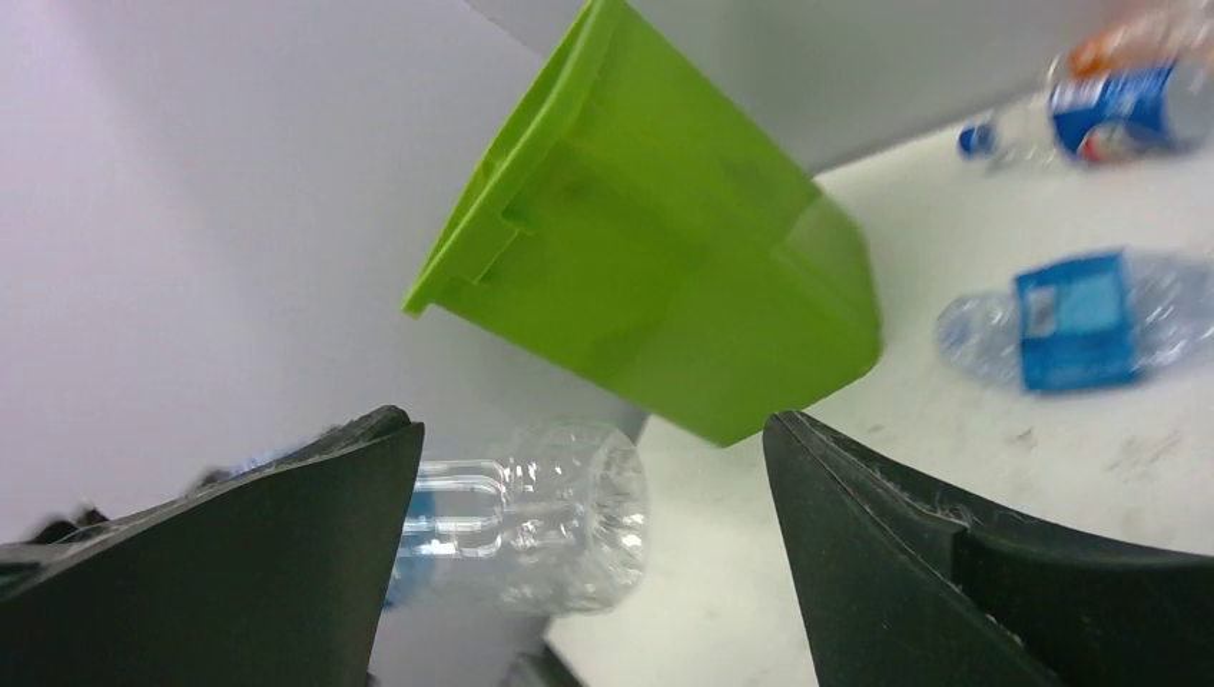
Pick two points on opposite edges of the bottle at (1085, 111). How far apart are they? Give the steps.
Physical span ≈ 6.4 cm
Edges: (1080, 80), (1094, 163)
Span in the image = √((1094 − 1080)² + (163 − 80)²) = 84 px
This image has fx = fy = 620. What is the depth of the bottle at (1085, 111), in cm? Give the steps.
Depth = focal length × physical span / span in the image = 620 × 6.4 / 84 = 47.2 cm
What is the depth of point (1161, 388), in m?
0.371
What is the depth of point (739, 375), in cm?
60.3
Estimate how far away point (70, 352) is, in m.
0.639
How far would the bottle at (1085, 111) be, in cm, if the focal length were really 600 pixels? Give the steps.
Depth = focal length × physical span / span in the image = 600 × 6.4 / 84 = 45.7 cm
